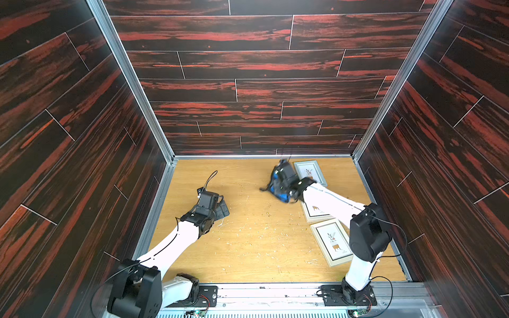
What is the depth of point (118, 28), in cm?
74.4
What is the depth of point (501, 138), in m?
0.522
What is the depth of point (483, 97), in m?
0.563
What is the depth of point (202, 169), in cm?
117.9
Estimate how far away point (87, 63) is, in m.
0.647
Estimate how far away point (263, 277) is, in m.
0.803
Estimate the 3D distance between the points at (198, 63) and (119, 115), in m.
0.393
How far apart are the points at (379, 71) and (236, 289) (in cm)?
111.6
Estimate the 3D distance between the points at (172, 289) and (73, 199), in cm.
41.2
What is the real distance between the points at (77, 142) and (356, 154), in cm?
135.3
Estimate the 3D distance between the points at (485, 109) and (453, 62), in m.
0.215
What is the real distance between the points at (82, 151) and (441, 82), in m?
1.250
